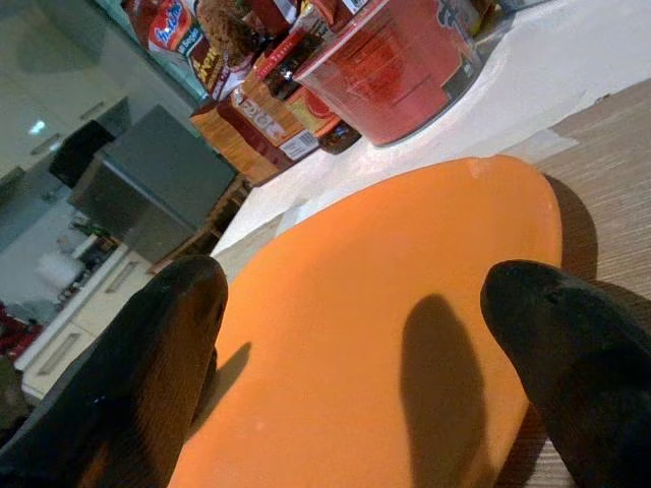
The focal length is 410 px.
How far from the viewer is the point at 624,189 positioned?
13.1cm

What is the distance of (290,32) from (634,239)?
1.206ft

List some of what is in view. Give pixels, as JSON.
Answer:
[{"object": "orange plate", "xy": [376, 306]}]

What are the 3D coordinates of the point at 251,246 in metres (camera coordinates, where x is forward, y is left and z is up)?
(0.403, 0.073, -0.007)

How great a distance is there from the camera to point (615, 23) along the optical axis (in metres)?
0.21

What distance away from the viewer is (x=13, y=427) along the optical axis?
18.7 cm

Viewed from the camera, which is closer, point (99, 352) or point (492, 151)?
point (99, 352)

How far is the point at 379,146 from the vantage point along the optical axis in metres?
0.34

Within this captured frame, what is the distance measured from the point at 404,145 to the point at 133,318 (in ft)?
0.87

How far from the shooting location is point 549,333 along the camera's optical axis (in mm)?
74

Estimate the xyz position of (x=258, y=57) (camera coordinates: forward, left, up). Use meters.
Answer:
(0.437, 0.072, 0.197)

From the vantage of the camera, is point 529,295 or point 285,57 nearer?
point 529,295

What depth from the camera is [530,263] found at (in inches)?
3.51

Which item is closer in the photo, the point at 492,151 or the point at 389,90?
the point at 492,151

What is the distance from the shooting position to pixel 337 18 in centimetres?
26.1

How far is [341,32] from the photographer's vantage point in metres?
0.27

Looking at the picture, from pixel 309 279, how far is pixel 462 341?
0.428ft

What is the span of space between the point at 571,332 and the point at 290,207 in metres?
0.34
